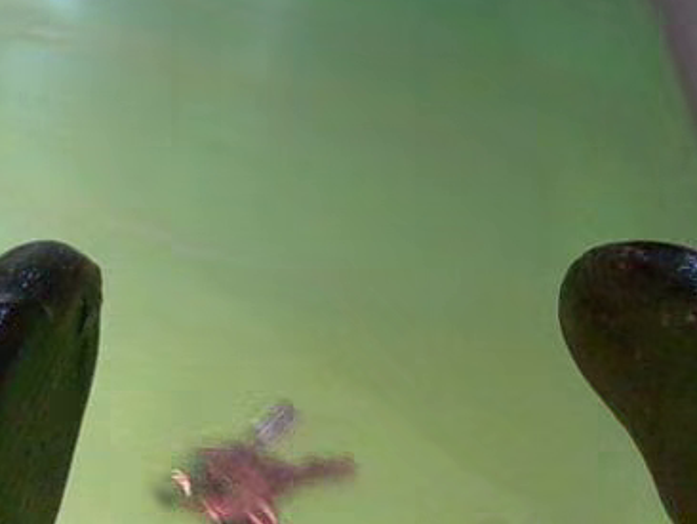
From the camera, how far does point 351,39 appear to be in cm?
40.1

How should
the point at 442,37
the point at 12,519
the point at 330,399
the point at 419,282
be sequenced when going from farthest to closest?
the point at 442,37 → the point at 419,282 → the point at 330,399 → the point at 12,519

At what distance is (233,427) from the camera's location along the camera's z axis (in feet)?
0.731

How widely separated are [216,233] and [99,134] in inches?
2.83

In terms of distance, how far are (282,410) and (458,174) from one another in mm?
149

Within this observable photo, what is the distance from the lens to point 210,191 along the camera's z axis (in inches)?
11.59

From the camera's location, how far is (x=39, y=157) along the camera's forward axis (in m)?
0.288

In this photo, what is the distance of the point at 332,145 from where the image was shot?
0.331m

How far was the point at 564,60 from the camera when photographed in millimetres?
432

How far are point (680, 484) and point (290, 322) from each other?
0.178 m

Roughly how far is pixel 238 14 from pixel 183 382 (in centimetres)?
23.7

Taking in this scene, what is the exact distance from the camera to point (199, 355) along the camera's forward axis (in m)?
0.239

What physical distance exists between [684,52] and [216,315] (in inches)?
14.25

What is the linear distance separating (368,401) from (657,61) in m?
0.314

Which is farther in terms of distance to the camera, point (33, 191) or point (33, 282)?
point (33, 191)

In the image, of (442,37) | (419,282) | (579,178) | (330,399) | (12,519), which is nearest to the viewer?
(12,519)

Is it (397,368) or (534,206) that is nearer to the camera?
(397,368)

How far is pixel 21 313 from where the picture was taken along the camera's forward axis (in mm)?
75

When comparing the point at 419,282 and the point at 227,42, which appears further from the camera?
the point at 227,42

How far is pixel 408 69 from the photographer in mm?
390

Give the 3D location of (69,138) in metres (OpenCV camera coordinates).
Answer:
(-0.112, -0.050, 0.299)

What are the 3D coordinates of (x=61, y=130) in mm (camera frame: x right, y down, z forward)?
(-117, -53, 302)

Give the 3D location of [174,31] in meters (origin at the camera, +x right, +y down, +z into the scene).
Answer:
(-0.087, -0.115, 0.373)
